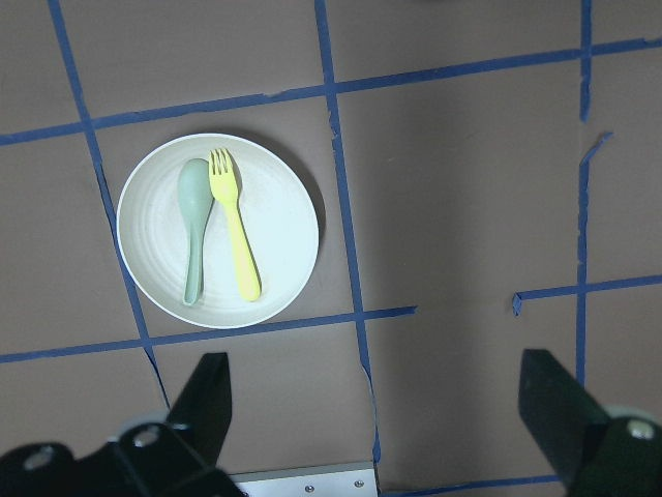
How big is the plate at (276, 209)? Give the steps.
Physical size ≈ 19.5 cm
Edges: (117, 230), (318, 230)
Size in the image = 318 - 117 = 201 px
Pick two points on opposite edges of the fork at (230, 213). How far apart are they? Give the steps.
Physical size ≈ 15.6 cm
Edges: (216, 149), (249, 300)
Size in the image = √((249 - 216)² + (300 - 149)²) = 155 px
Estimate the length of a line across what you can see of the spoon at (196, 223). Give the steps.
Physical size ≈ 13.9 cm
Edges: (193, 158), (200, 293)
Size in the image = √((200 - 193)² + (293 - 158)²) = 135 px
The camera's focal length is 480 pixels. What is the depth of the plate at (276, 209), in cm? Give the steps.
Depth = focal length × physical size / size in the image = 480 × 19.5 / 201 = 46.6 cm
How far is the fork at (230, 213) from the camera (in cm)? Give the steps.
Depth = focal length × physical size / size in the image = 480 × 15.6 / 155 = 48.3 cm
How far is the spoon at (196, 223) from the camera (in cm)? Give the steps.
Depth = focal length × physical size / size in the image = 480 × 13.9 / 135 = 49.4 cm
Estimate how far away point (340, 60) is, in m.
0.449
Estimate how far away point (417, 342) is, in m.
0.530
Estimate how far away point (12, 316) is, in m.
0.524
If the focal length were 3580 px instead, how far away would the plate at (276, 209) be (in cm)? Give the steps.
Depth = focal length × physical size / size in the image = 3580 × 19.5 / 201 = 347.3 cm
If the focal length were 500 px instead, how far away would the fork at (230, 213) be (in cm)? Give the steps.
Depth = focal length × physical size / size in the image = 500 × 15.6 / 155 = 50.3 cm
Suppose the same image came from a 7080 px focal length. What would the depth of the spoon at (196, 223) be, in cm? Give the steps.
Depth = focal length × physical size / size in the image = 7080 × 13.9 / 135 = 729.0 cm
